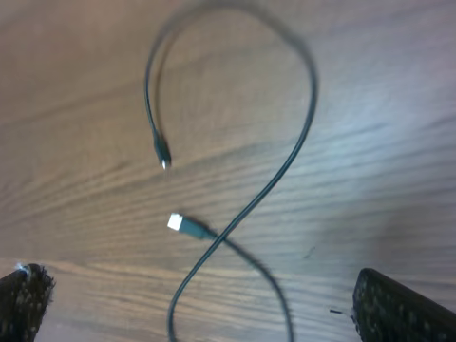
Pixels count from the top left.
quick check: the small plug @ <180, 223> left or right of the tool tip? left
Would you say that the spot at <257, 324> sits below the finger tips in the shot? yes
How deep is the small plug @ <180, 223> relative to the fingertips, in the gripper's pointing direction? 185 millimeters
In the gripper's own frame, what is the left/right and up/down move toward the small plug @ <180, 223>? 26 millimeters left / 106 millimeters down
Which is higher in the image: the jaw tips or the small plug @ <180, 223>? the small plug @ <180, 223>
